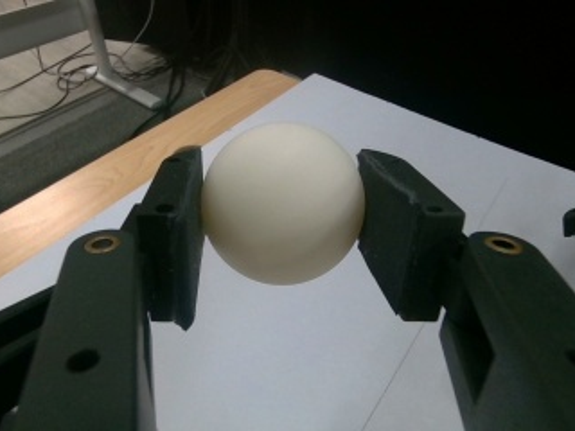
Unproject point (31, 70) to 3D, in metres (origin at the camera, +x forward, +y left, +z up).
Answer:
(1.959, 1.366, 0.774)

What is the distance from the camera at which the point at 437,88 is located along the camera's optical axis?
44.44 inches

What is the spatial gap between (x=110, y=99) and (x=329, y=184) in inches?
78.51

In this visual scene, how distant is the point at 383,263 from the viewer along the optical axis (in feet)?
0.32

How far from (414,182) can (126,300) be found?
0.226 feet

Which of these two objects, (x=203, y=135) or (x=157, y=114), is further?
(x=157, y=114)

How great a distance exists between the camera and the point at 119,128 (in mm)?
1648

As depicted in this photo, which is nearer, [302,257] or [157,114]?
[302,257]

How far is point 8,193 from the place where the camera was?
1.32 meters

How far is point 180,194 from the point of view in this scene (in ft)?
0.29

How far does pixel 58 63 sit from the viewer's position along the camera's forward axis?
200.7 cm

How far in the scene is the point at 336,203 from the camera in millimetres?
103

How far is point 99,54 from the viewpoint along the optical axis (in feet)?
5.88

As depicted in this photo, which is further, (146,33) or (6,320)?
(146,33)

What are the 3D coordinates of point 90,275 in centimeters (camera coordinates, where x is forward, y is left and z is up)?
(6.6, 3.4, -1.1)

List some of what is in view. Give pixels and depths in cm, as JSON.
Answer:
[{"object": "ball", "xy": [283, 203], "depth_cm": 10.0}]

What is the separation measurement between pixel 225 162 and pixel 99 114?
1877mm

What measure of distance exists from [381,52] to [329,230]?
1.31 m
